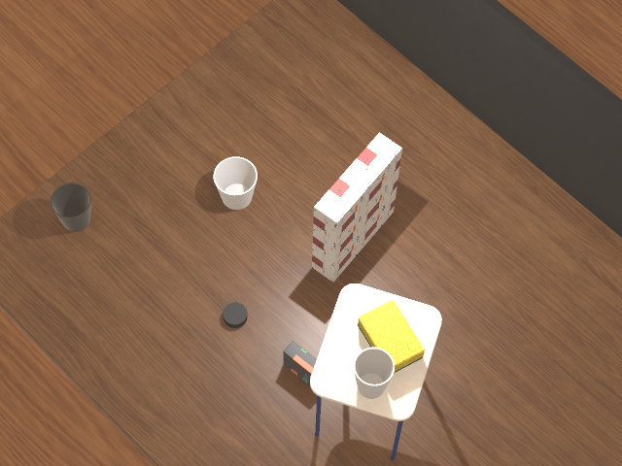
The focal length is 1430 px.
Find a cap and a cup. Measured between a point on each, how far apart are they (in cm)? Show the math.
Cap: pixel (234, 315), depth ≈ 278.5 cm
Cup: pixel (235, 182), depth ≈ 292.5 cm
Offset across the image ≈ 26.5 cm
Depth offset = 292.5 - 278.5 = 14.0 cm
Total distance = √(offset across the image² + depth offset²) = √(26.5² + 14.0²) = 30.0 cm
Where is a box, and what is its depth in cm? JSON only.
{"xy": [298, 361], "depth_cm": 269.0}
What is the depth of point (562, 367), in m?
2.766
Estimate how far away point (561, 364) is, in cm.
276.8
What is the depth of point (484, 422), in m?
2.714
